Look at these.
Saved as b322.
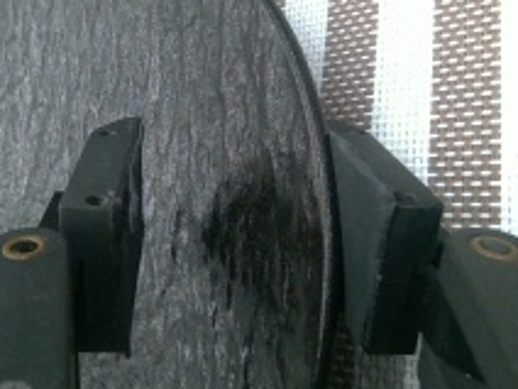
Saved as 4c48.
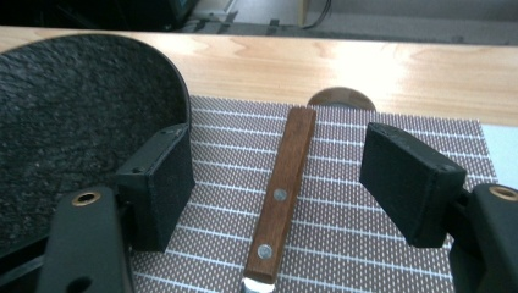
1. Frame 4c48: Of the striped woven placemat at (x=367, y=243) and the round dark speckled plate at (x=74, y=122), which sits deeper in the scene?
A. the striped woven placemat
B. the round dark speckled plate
B
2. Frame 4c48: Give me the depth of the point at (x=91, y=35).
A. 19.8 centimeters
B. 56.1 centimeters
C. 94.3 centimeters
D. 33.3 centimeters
A
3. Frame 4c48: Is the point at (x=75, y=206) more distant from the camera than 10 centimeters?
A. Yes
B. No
B
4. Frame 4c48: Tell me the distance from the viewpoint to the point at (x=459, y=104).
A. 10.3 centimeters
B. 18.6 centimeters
B
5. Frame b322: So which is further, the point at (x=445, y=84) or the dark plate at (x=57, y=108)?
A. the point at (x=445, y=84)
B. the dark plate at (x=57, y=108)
B
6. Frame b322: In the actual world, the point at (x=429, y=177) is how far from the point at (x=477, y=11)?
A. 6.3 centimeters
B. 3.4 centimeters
B
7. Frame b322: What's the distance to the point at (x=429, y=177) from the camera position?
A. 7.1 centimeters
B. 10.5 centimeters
B
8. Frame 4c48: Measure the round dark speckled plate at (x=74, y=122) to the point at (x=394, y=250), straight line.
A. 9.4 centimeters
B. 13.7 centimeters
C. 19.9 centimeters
C
